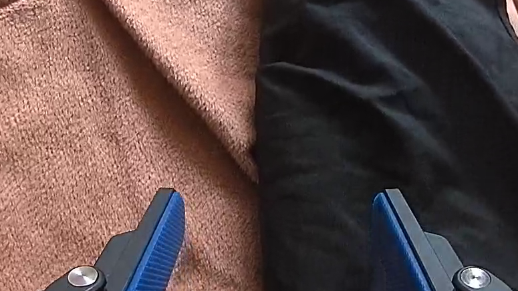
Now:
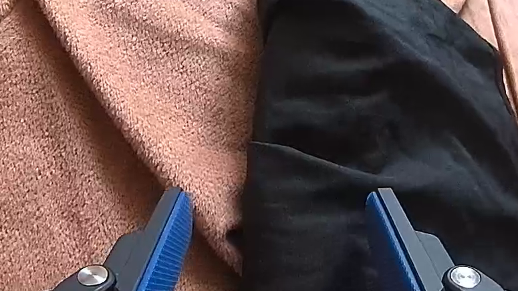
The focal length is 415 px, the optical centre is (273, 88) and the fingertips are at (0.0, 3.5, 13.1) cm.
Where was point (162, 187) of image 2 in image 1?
[189, 108]
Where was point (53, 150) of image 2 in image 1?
[94, 81]
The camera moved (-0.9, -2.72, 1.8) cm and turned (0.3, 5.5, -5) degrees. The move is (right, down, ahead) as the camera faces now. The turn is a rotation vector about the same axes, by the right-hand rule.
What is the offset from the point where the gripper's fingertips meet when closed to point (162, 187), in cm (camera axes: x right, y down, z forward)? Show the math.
In image 1: (189, 108)
Lens distortion: small
Corrected for the turn = (189, 108) rotated by (-0.3, -5.5, 5) degrees = (145, 101)
Shift in y = 101 − 187 = -86 px
Pixels from centre = 101 − 88 = 13 px
Depth = (focal length × move down − pixels from centre × move ahead) / shift = (415 × (-2.72) − 13 × 1.8) / (-86) = (-1128.8 − 23.4) / (-86) = -1152.2 / (-86) = 13.4 cm
Right of the camera ≈ -3.8 cm
Down from the camera ≈ 3.3 cm
From the fingertips = (right, down, depth) − fingertips = (-3.8, 3.3, 13.4) − (0.0, 3.5, 13.1) = (-3.8, -0.2, 0.3) cm
Between the fingers? maybe
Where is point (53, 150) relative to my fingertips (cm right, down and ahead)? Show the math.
In image 1: (94, 81)
Lens distortion: too large to triangulate
Estimated depth ≈ 11.4 cm
Right of the camera ≈ -6.8 cm
Down from the camera ≈ 1.9 cm
From the fingertips = (right, down, depth) − fingertips = (-6.8, 1.9, 11.4) − (0.0, 3.5, 13.1) = (-6.8, -1.6, -1.7) cm
Between the fingers? no
